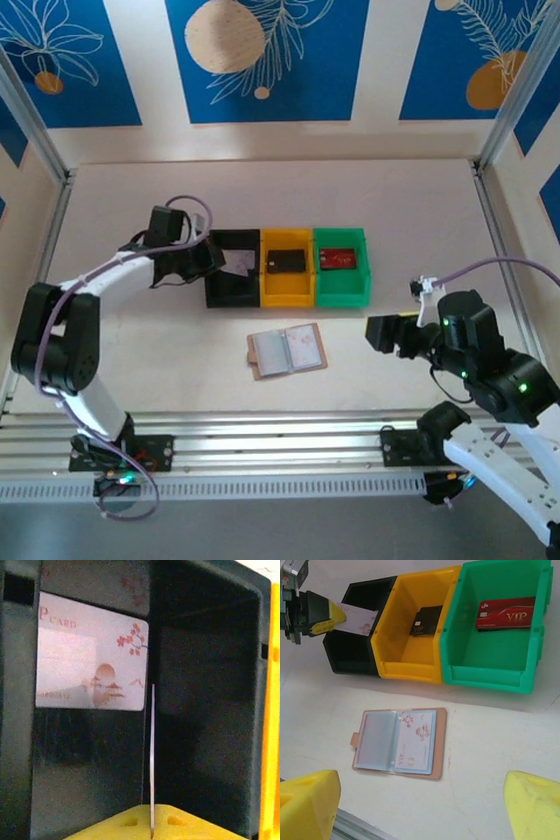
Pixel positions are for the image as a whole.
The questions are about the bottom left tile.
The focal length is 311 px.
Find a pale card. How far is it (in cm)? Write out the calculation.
Position in the image: (92, 651)
Edge pixels: (90, 708), (94, 606)
Size in pixels = sqrt((94 - 90)^2 + (708 - 606)^2) = 102 px
Real size: about 5.3 cm
Distance = focal length * real size / size in pixels = 311 * 5.3 / 102 = 16.2 cm
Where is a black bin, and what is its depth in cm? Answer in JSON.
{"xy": [13, 722], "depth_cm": 7.4}
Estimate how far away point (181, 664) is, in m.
0.173
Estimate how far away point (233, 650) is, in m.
0.149
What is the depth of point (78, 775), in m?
0.165
